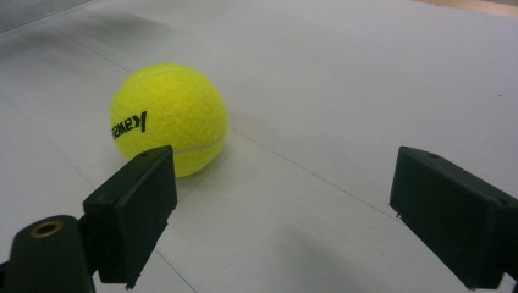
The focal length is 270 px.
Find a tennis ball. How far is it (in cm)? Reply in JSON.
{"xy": [167, 112], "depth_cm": 13.1}
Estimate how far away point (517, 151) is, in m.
0.173
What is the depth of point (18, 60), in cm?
28.7
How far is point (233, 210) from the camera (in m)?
0.156
